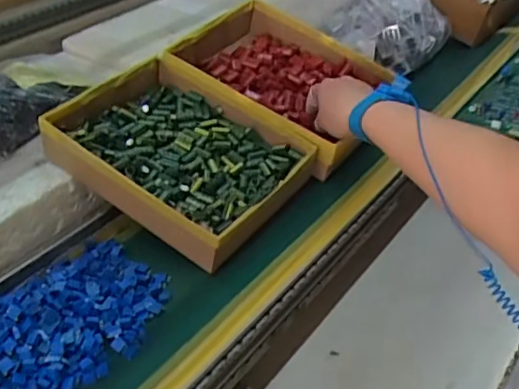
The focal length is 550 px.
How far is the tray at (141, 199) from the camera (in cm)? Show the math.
Opposite edges: (85, 91), (268, 221)
True size ≈ 23.7 cm
Apparent size = √((268 - 85)² + (221 - 91)²) = 224 px
Distance from the camera = focal length · true size / apparent size = 550 · 23.7 / 224 = 58.2 cm
